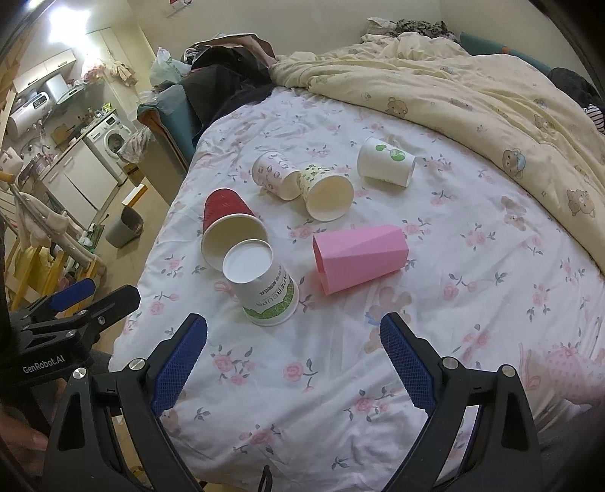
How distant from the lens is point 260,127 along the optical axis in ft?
1.801

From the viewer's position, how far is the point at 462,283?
217 millimetres

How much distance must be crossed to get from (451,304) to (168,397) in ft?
0.866

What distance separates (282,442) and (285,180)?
0.332 meters

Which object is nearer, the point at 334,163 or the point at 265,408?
the point at 265,408

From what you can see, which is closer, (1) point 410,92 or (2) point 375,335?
(2) point 375,335

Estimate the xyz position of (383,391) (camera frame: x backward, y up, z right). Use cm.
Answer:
(-17.6, -13.0, 8.4)

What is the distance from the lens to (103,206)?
1900mm

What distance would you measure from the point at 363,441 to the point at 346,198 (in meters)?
0.291

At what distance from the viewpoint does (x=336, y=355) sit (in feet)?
0.706

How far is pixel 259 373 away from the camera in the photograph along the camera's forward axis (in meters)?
0.222

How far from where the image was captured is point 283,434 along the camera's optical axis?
169mm

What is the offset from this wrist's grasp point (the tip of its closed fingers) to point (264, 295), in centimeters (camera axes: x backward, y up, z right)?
(-9.0, -0.5, -2.9)

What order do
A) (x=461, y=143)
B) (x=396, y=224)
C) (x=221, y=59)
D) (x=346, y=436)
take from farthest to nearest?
1. (x=221, y=59)
2. (x=461, y=143)
3. (x=396, y=224)
4. (x=346, y=436)

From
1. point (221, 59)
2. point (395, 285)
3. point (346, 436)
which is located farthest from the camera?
point (221, 59)

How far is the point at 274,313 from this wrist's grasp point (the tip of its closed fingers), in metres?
0.121

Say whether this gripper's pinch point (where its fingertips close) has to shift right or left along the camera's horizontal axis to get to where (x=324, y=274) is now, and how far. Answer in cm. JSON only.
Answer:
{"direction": "right", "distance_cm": 2.9}

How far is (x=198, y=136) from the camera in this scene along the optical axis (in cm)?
59.1

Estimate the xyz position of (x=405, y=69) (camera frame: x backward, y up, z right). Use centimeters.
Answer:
(-51.1, 58.3, 35.9)

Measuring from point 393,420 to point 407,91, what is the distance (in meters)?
0.585

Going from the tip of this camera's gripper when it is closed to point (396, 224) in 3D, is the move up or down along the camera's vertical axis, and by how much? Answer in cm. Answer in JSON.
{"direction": "up", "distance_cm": 7.4}

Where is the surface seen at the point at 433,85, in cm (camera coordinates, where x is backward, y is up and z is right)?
(-37.9, 40.2, 33.9)

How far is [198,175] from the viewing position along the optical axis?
47.7cm

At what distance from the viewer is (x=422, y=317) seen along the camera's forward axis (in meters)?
0.214

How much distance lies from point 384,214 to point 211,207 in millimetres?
242

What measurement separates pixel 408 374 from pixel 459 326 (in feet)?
0.562

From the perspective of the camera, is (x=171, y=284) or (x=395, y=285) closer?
(x=395, y=285)
